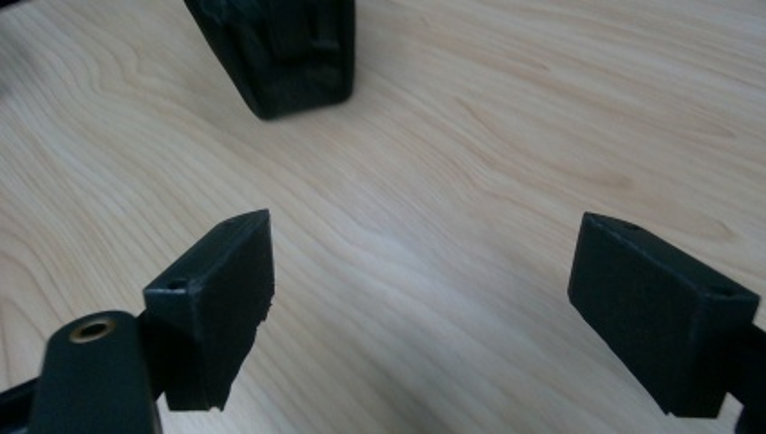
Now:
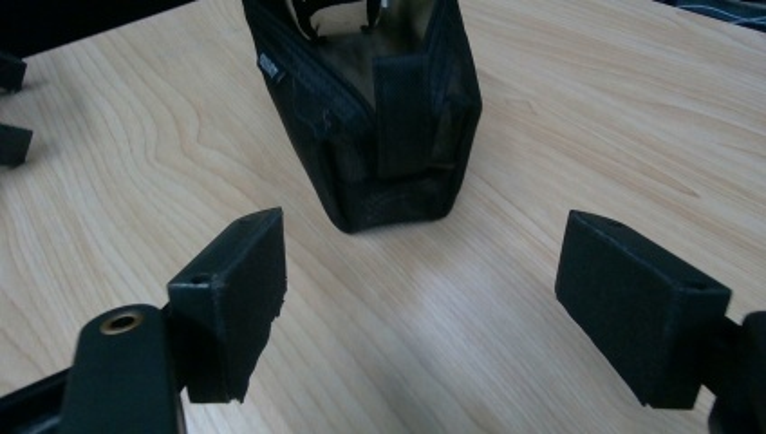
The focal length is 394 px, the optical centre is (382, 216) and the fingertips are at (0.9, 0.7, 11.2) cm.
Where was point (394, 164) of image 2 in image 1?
[283, 41]
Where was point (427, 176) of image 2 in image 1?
[319, 58]
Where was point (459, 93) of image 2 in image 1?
out of view
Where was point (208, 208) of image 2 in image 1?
[149, 117]
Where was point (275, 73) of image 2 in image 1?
out of view
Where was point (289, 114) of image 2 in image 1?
[199, 12]
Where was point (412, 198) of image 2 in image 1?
[313, 82]
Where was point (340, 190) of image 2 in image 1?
[252, 78]
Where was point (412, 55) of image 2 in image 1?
out of view
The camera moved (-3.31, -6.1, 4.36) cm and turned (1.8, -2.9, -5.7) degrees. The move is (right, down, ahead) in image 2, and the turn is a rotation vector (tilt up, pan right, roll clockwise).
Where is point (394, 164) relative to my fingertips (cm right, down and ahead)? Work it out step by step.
Same point in image 1: (283, 41)
Lens distortion: small
With the camera's turn undone = (283, 41) rotated by (-1.8, 2.9, 5.7) degrees = (322, 50)
Disparity in y = 50 − 164 = -114 px
Pixels from centre = 50 − 216 = -166 px
Depth = (focal length × move down − pixels from centre × move ahead) ÷ disparity = (394 × (-6.1) − (-166) × 4.36) ÷ (-114) = (-2403.4 − (-723.76)) ÷ (-114) = -1679.64 ÷ (-114) = 14.7 cm
Right of the camera = (x − centre x) × depth ÷ focal length = (394 − 382) × 14.7 ÷ 394 = 0.4 cm
Down from the camera = (y − centre y) × depth ÷ focal length = (164 − 216) × 14.7 ÷ 394 = -1.9 cm
Offset = (right, down, depth) − fingertips = (0.4, -1.9, 14.7) − (0.9, 0.7, 11.2) = (-0.5, -2.6, 3.5) cm
Would the fingertips close on that exact spot? no
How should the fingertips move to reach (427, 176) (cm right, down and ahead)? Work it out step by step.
Same point in image 1: (319, 58)
Lens distortion: small
With the camera's turn undone = (319, 58) rotated by (-1.8, 2.9, 5.7) degrees = (355, 69)
Disparity in y = 69 − 176 = -107 px
Pixels from centre = 69 − 216 = -147 px
Depth = (focal length × move down − pixels from centre × move ahead) ÷ disparity = (394 × (-6.1) − (-147) × 4.36) ÷ (-107) = (-2403.4 − (-640.92)) ÷ (-107) = -1762.48 ÷ (-107) = 16.5 cm
Right of the camera = (x − centre x) × depth ÷ focal length = (427 − 382) × 16.5 ÷ 394 = 1.9 cm
Down from the camera = (y − centre y) × depth ÷ focal length = (176 − 216) × 16.5 ÷ 394 = -1.7 cm
Offset = (right, down, depth) − fingertips = (1.9, -1.7, 16.5) − (0.9, 0.7, 11.2) = (1.0, -2.4, 5.3) cm
Would the fingertips close on that exact spot? no
